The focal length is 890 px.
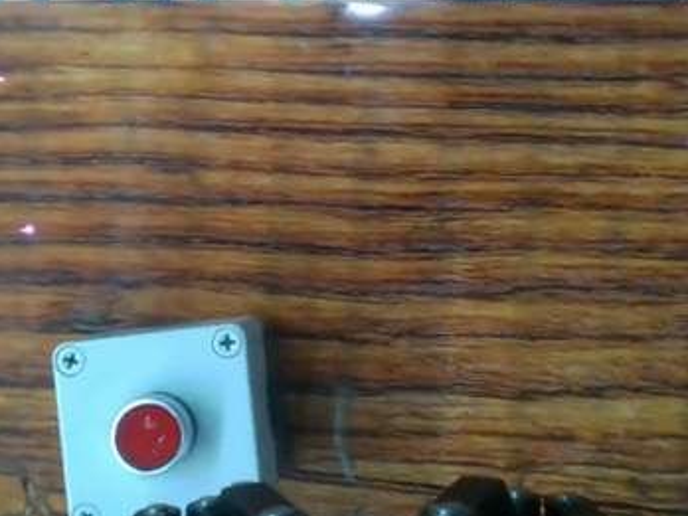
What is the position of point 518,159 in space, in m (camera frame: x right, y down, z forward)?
(0.079, -0.045, 0.401)

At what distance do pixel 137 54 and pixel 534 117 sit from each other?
18.4 cm

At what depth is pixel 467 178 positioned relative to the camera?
403mm

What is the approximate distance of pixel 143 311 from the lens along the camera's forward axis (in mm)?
414

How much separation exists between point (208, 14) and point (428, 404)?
20.4 cm

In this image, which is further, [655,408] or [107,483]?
[655,408]

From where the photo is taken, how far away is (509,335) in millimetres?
401

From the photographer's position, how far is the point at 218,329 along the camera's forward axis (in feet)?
1.089

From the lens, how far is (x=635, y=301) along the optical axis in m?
0.396

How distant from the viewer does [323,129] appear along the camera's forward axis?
408 millimetres

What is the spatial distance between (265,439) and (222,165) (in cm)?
13.3

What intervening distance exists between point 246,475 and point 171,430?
0.033m

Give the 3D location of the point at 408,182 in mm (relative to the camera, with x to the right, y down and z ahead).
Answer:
(29, -34, 405)

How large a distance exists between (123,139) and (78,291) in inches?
2.87

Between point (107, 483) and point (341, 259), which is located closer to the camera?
point (107, 483)

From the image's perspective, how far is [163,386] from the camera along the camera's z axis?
13.06 inches

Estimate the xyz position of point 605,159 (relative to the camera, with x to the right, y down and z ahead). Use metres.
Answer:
(0.118, -0.045, 0.398)

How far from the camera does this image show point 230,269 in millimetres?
411

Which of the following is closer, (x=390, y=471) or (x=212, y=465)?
(x=212, y=465)

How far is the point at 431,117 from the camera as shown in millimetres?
404

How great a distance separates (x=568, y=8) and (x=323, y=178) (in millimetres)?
135
